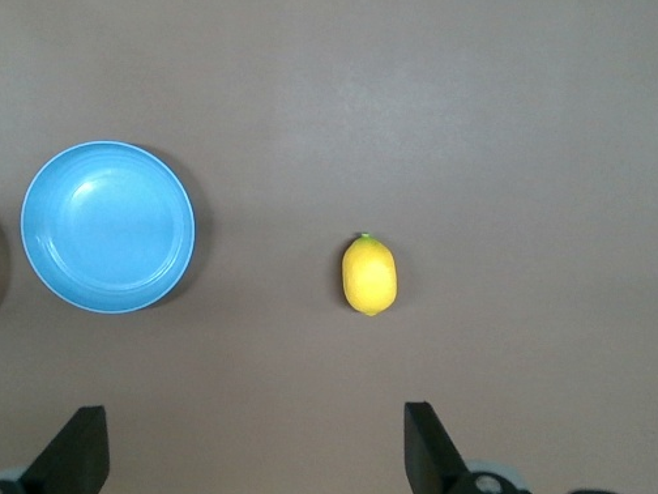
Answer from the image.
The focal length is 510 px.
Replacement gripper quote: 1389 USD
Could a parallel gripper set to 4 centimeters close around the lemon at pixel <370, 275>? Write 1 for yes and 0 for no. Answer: 0
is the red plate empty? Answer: The plate is blue, not red, and it's empty.
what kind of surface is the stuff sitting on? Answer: A plain, smooth grey-brown surface
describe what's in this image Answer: A blue plate and a yellow lemon sit apart on a plain grey-brown surface, with two black gripper fingers at the bottom edge.
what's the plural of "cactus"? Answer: Cacti or cactuses
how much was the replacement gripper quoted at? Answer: It was quoted at 1389 USD.
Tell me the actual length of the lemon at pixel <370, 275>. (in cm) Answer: 8.9 centimeters
